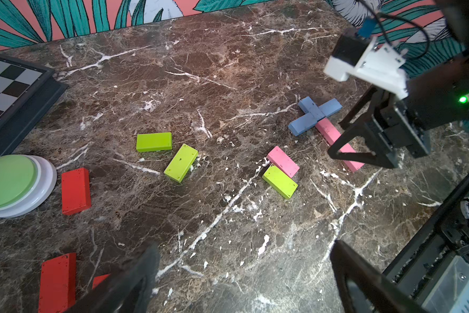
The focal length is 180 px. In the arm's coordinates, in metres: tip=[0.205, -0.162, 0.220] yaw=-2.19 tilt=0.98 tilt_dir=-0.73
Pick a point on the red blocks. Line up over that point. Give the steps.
Red blocks: pixel (75, 191)
Going straight down, the gripper lands at: (222, 251)
Error right in the image ≈ -0.226 m
Error up in the image ≈ 0.075 m
Image right, in the arm's axes = (cos(yaw), sin(yaw)) = (cos(-2.19), sin(-2.19)) = (-0.580, -0.814)
Image up, in the arm's axes = (-sin(yaw), cos(yaw)) = (0.814, -0.580)
Move = error right * image right + error up * image up = -0.226 * (-0.580, -0.814) + 0.075 * (0.814, -0.580) = (0.192, 0.140) m
Goal = tip + move = (0.205, -0.162) + (0.192, 0.140) = (0.397, -0.022) m
Distance to move = sqrt(0.192^2 + 0.140^2) = 0.238 m
Lined up before moving (within 0.02 m)? 0.238 >= 0.02, so no
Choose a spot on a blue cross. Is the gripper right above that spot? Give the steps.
Blue cross: pixel (315, 114)
Going straight down, the gripper lands at: (222, 251)
Error right in the image ≈ 0.196 m
Error up in the image ≈ 0.257 m
Image right, in the arm's axes = (cos(yaw), sin(yaw)) = (cos(-2.19), sin(-2.19)) = (-0.580, -0.814)
Image up, in the arm's axes = (-sin(yaw), cos(yaw)) = (0.814, -0.580)
Move = error right * image right + error up * image up = 0.196 * (-0.580, -0.814) + 0.257 * (0.814, -0.580) = (0.096, -0.309) m
Goal = tip + move = (0.205, -0.162) + (0.096, -0.309) = (0.301, -0.471) m
Distance to move = sqrt(0.096^2 + (-0.309)^2) = 0.324 m
Lined up (within 0.02 m)? 0.324 >= 0.02, so no
